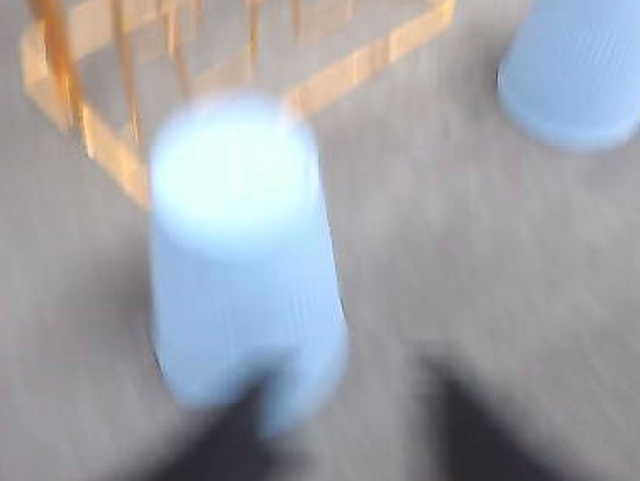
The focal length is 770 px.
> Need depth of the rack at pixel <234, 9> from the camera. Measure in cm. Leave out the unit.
47.8
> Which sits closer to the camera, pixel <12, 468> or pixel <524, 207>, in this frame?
pixel <12, 468>
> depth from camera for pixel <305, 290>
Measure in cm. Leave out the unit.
28.4
